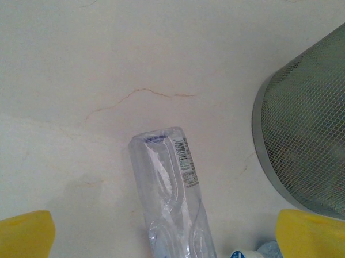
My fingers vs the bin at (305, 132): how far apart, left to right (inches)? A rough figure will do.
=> The lateral move that lines the hand up with the bin at (305, 132) is 5 in right.
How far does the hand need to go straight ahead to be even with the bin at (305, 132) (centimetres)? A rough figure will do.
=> Along the gripper's pointing direction, the bin at (305, 132) lies ahead of the fingertips by 13 cm.
